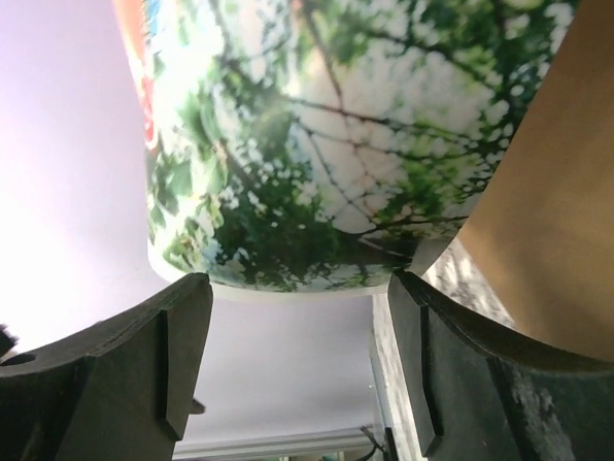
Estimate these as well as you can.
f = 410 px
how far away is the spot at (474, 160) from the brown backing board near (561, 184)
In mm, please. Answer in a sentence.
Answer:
A string stretched from the brown backing board near (561, 184) to the spot at (474, 160) would measure 38mm.
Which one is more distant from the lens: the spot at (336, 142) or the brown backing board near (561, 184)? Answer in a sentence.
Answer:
Of the spot at (336, 142) and the brown backing board near (561, 184), the one sitting further away is the brown backing board near (561, 184).
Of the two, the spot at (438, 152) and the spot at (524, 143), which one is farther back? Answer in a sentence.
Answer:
From the camera's viewpoint, the farther of the spot at (438, 152) and the spot at (524, 143) is the spot at (524, 143).
